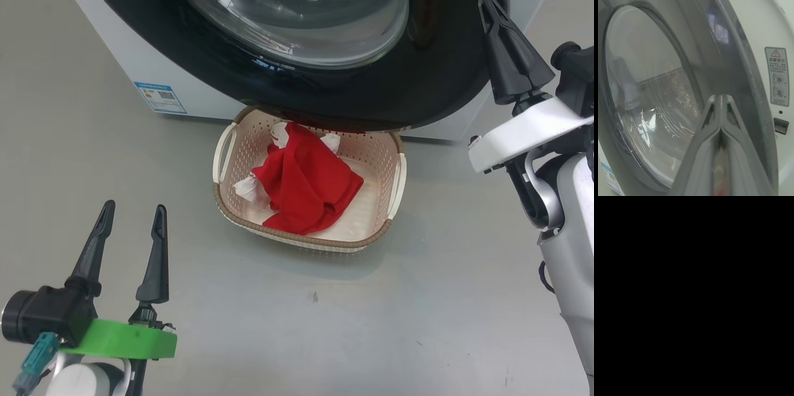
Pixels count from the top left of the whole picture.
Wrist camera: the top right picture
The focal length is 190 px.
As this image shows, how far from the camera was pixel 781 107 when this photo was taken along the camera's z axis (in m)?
0.209

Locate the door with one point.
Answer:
(737, 60)

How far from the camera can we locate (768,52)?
0.192 m

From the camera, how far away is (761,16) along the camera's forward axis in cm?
17.9

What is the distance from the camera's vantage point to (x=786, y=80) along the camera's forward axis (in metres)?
0.193

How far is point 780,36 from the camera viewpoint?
17.4 centimetres

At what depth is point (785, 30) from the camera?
6.61 inches

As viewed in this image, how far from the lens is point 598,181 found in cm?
67.0

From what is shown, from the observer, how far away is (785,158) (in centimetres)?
22.7
